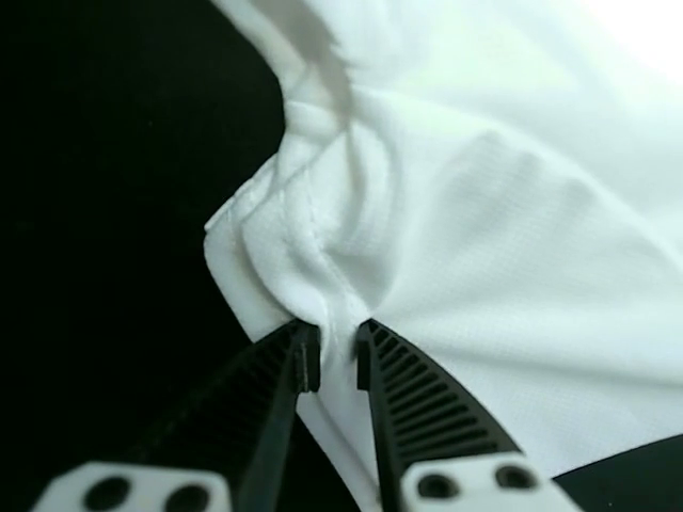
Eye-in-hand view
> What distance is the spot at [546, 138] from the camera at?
Around 138 millimetres.
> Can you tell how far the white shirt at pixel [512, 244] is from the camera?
The camera is 141 millimetres from the white shirt at pixel [512, 244].
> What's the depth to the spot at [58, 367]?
That's 150 millimetres.
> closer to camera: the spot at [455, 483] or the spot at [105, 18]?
The closer one is the spot at [455, 483].
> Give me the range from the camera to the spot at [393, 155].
The depth is 134 millimetres.
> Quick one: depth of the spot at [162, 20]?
I'd estimate 128 millimetres.
